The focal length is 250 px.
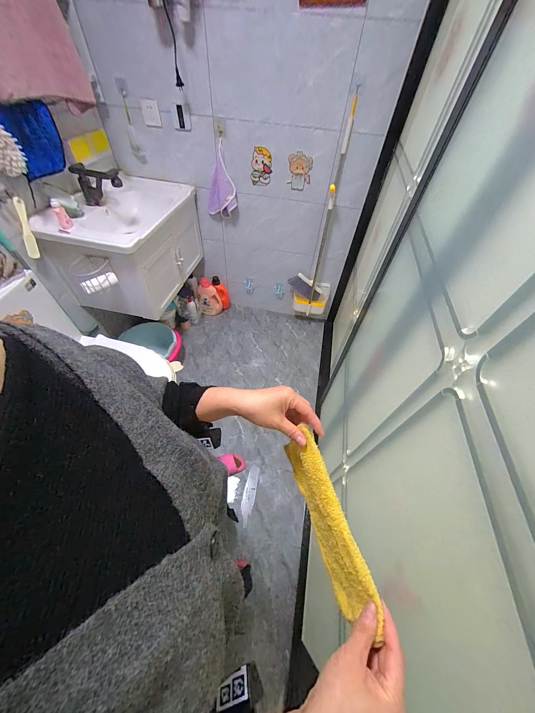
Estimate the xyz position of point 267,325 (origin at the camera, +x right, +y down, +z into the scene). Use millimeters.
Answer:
(-1, -243, 1940)

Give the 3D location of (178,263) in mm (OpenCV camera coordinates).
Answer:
(-496, -514, 1378)

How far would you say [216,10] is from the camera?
775 millimetres

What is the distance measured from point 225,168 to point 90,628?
5.039 ft

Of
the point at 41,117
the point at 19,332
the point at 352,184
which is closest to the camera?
the point at 19,332

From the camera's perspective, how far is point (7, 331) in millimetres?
219

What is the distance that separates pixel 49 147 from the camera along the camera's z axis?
846 mm

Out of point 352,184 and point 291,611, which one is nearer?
point 291,611

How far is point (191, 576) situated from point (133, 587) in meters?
0.058

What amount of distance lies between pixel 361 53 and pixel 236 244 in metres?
1.015

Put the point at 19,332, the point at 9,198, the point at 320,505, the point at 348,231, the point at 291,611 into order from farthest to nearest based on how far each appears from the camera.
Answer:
the point at 348,231 > the point at 291,611 > the point at 9,198 > the point at 320,505 > the point at 19,332

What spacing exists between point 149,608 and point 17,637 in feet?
0.248

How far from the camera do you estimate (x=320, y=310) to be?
1843 mm

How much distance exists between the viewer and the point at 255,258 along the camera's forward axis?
1703 mm

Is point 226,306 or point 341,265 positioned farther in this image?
point 226,306

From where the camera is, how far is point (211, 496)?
291 millimetres

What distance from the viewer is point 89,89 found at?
2.920 ft

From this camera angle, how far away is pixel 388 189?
111.1 cm

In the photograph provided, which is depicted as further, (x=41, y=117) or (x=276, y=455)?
(x=276, y=455)

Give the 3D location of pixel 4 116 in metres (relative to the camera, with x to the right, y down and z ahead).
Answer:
(-0.774, -0.706, 0.731)

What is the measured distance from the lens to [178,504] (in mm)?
246

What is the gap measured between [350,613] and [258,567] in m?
0.998

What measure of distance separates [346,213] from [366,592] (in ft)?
4.941
